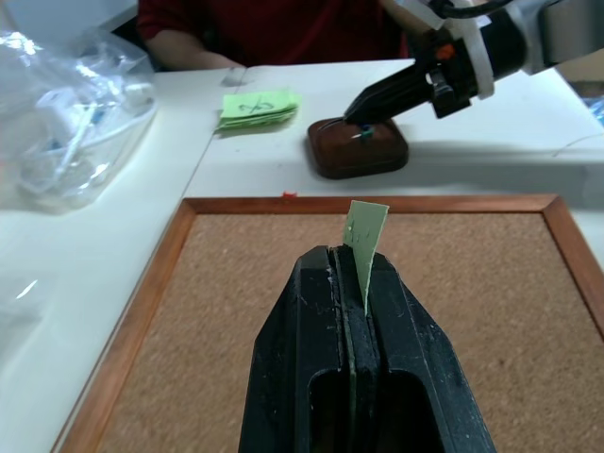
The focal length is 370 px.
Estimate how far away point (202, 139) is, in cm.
41.4
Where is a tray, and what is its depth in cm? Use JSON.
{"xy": [504, 271], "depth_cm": 23.7}
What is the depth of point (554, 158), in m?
0.327
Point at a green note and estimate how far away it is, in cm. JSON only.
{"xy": [265, 108], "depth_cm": 42.7}
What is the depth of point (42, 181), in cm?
33.8
